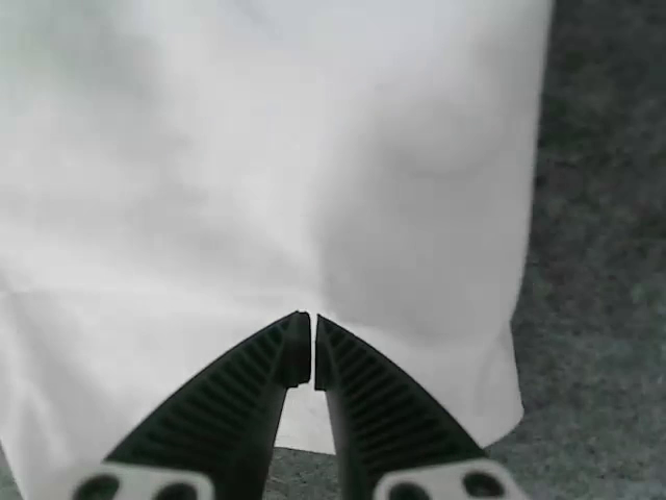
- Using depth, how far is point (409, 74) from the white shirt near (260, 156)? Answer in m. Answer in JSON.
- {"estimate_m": 0.042}
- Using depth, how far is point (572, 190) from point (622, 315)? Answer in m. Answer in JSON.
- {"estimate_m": 0.048}
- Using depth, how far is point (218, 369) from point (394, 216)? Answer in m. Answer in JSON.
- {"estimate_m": 0.057}
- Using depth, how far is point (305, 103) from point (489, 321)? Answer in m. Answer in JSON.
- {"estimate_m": 0.082}
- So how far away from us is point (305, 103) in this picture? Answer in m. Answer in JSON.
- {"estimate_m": 0.114}
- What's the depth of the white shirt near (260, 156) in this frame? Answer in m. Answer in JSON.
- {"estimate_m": 0.122}
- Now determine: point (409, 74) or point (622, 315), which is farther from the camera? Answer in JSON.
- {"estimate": "point (622, 315)"}
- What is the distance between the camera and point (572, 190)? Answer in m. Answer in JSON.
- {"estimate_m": 0.121}
